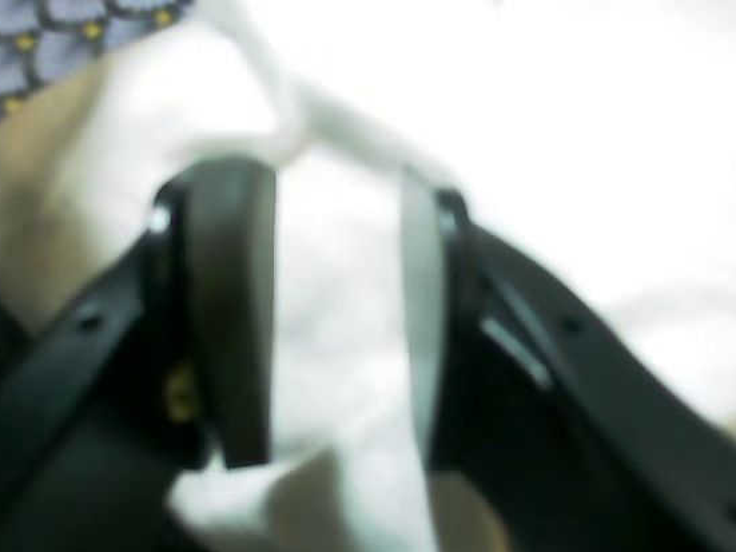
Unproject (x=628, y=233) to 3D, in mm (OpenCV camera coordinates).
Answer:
(63, -10, 182)

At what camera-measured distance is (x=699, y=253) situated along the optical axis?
0.173 metres

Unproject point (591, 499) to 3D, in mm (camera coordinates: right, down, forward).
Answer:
(21, 21, 70)

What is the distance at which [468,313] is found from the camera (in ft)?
0.293

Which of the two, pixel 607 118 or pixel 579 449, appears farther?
pixel 607 118

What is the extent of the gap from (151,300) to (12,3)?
0.776 feet

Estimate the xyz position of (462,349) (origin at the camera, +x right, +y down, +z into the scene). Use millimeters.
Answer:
(11, 9, 91)

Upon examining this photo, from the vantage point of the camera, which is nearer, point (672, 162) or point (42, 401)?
point (42, 401)

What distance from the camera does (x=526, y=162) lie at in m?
0.194

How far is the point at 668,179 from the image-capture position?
18.7 centimetres

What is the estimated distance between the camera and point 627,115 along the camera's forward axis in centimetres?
19.7

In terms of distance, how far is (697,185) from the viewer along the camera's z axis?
185mm

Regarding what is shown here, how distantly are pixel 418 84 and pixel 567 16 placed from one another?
47mm

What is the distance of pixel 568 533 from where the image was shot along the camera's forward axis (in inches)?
2.97

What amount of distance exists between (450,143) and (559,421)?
130mm

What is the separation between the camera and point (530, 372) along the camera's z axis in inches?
3.15

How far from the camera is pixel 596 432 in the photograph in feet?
0.225

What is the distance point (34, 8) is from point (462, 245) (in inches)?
9.50

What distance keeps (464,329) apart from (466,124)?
119 millimetres

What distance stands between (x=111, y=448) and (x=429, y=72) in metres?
0.151

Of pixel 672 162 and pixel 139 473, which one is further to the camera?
pixel 672 162
